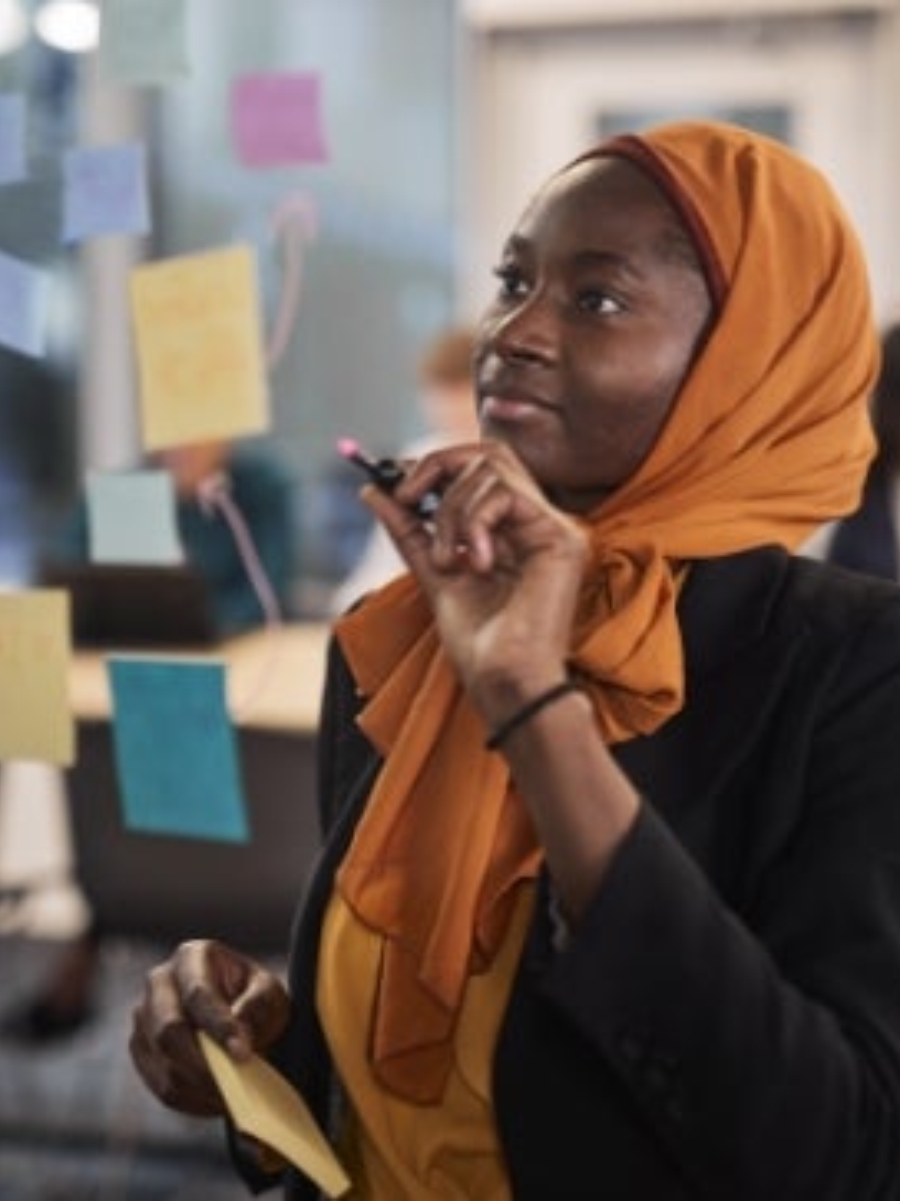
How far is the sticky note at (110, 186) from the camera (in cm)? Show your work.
Opposite edges: (103, 145), (103, 235)
Real size ≈ 5.7 cm
Size in the image = 235 - 145 = 90 px
Focal length ≈ 3630 px
Depth = focal length · real size / size in the image = 3630 · 5.7 / 90 = 229.9 cm
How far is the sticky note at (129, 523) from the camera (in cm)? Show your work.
Opposite edges: (87, 518), (177, 518)
Real size ≈ 5.8 cm
Size in the image = 177 - 87 = 90 px
Depth = focal length · real size / size in the image = 3630 · 5.8 / 90 = 233.9 cm
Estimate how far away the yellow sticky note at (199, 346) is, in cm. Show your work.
Opposite edges: (189, 253), (209, 443)
Real size ≈ 12.3 cm
Size in the image = √((209 - 189)² + (443 - 253)²) = 191 px
Depth = focal length · real size / size in the image = 3630 · 12.3 / 191 = 233.8 cm
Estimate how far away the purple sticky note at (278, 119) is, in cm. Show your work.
Opposite edges: (230, 119), (322, 119)
Real size ≈ 6.0 cm
Size in the image = 322 - 230 = 92 px
Depth = focal length · real size / size in the image = 3630 · 6.0 / 92 = 236.7 cm
